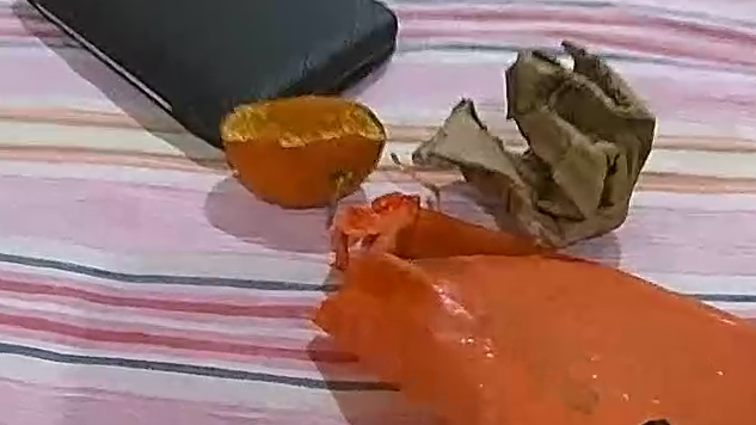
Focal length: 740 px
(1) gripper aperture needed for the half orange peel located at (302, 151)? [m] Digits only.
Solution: 0.043
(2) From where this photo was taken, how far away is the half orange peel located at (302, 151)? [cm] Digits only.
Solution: 19.1
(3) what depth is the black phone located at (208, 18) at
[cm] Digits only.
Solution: 24.9
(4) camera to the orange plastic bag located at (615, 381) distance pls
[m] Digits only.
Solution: 0.135
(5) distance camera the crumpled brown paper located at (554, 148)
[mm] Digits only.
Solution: 170
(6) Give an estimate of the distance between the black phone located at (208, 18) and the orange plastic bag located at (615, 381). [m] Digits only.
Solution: 0.181
